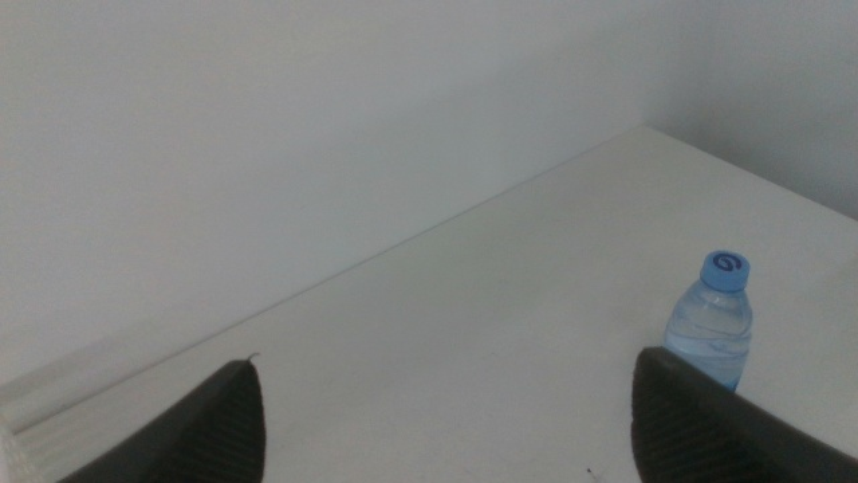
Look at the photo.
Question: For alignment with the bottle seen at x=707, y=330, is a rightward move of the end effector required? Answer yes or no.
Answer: yes

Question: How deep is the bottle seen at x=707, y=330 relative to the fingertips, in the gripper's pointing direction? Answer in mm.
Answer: approx. 302 millimeters

